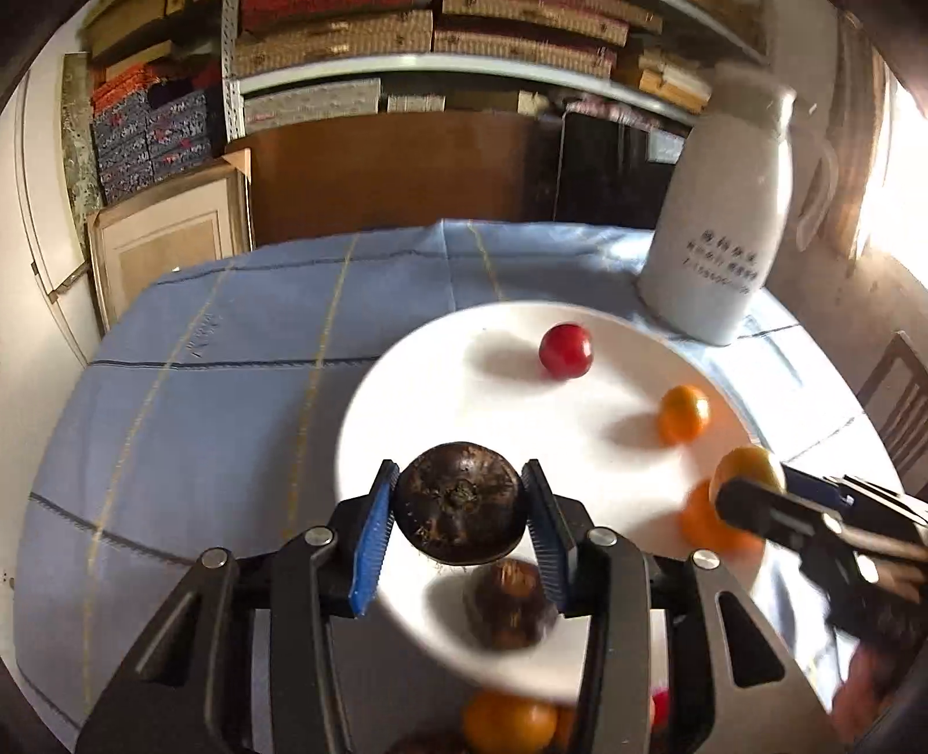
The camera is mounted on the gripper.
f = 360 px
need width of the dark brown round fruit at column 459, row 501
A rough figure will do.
0.04 meters
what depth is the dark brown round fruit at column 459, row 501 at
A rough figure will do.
0.10 meters
